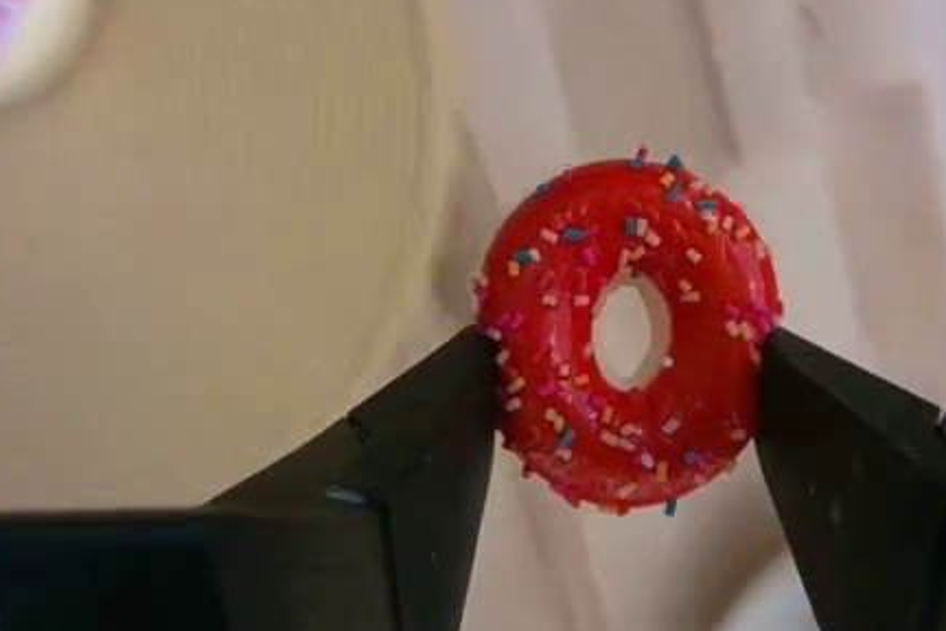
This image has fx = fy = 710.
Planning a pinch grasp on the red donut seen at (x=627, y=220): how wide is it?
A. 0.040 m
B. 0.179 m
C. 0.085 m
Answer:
A
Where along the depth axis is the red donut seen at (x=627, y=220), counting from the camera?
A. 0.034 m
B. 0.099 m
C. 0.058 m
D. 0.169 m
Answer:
B
